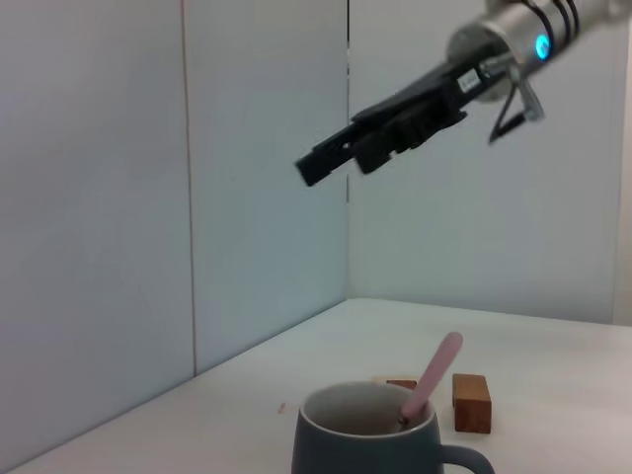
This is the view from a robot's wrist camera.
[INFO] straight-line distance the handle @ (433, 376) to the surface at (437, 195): 66.3cm.
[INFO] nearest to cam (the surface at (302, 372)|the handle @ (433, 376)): The handle @ (433, 376).
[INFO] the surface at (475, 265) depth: 98.8cm.
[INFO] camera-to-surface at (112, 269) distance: 57.2cm.
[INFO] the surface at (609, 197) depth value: 89.4cm.
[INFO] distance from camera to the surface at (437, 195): 100.5cm.
